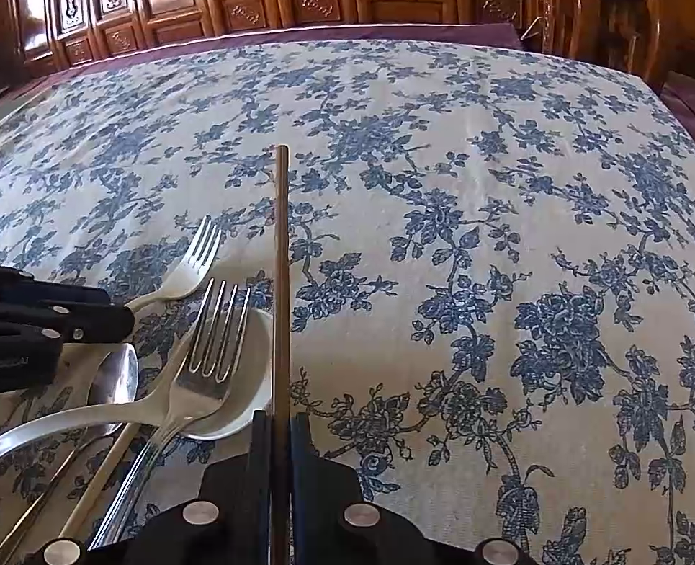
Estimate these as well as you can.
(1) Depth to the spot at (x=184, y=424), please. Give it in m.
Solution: 0.159 meters
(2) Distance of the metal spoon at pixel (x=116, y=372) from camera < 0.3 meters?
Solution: Yes
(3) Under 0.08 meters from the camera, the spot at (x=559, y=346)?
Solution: No
